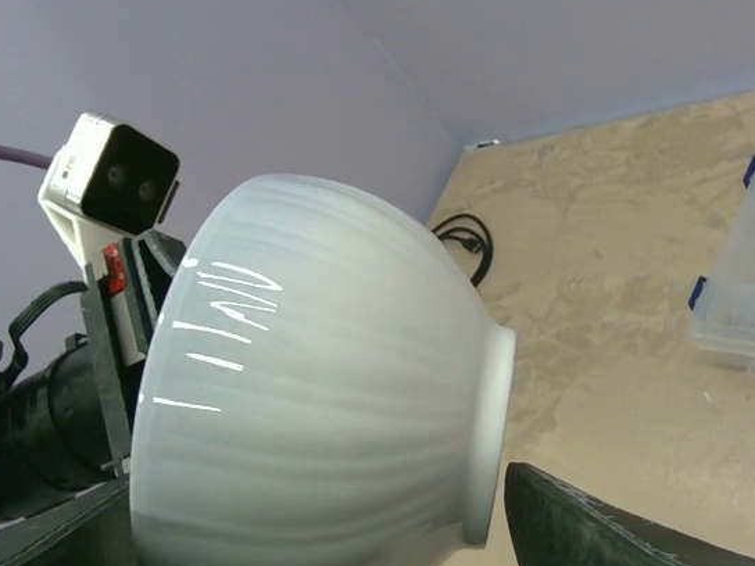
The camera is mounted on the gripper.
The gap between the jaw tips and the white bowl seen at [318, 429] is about 1.7 inches.
